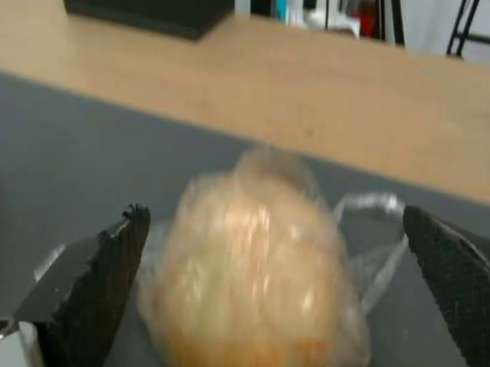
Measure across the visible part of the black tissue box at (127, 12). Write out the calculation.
Physical size ≈ 22.0 cm
Endpoints: (68, 12), (228, 12)
Apparent size = 228 − 68 = 160 px
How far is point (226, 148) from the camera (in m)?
0.248
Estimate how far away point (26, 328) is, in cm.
7.2
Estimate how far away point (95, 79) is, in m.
0.316
